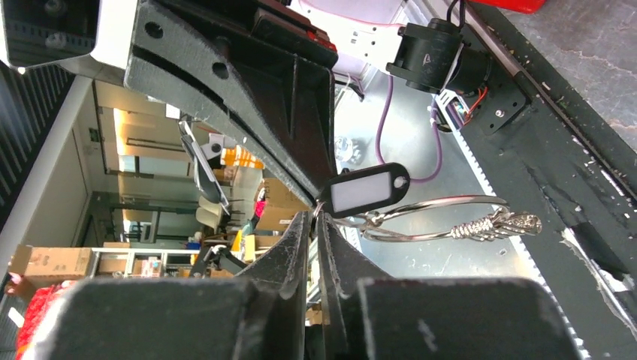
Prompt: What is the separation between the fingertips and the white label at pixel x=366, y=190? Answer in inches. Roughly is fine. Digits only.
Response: 1

